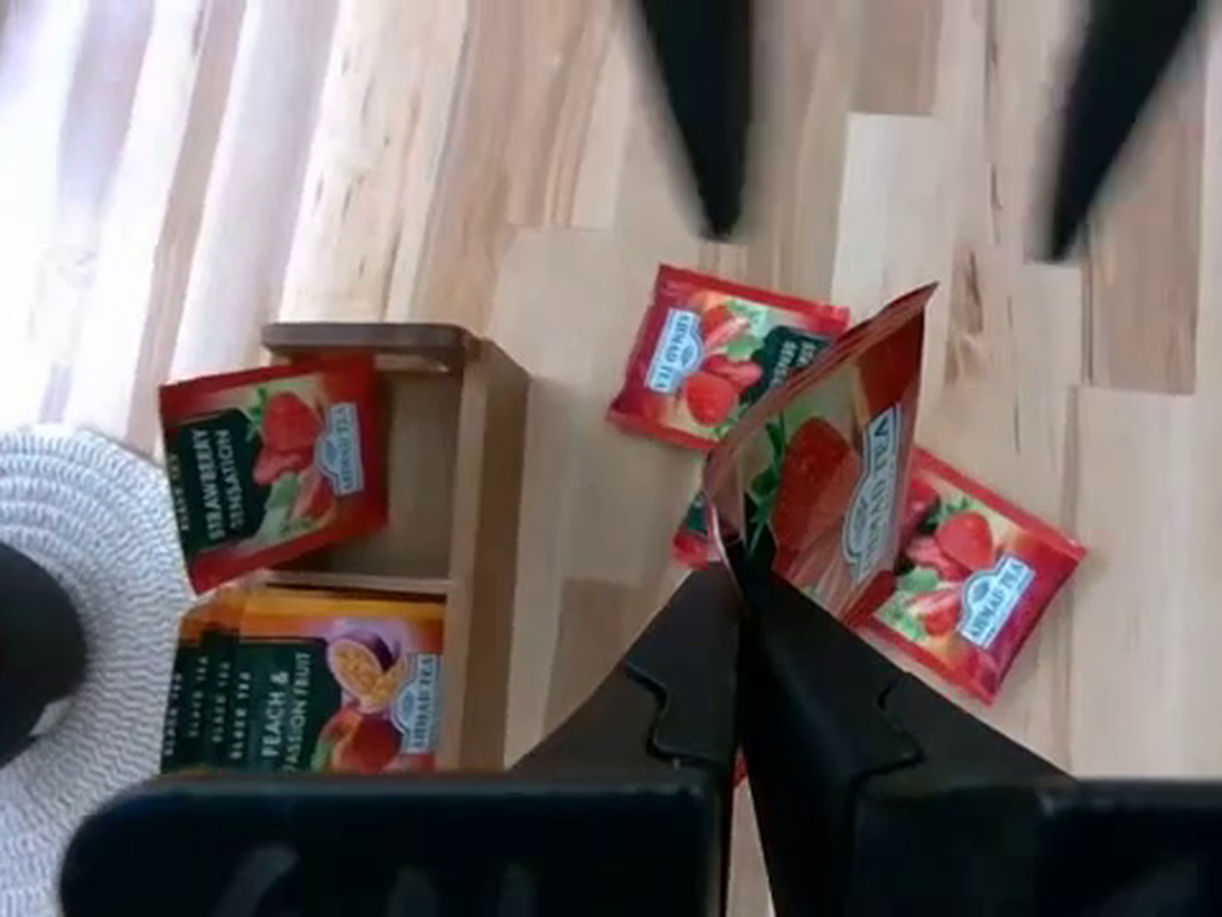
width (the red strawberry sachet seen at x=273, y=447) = 7.0 cm.
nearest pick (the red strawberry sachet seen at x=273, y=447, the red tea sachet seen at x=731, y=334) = The red strawberry sachet.
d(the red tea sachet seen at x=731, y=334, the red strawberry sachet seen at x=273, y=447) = 16.2 cm.
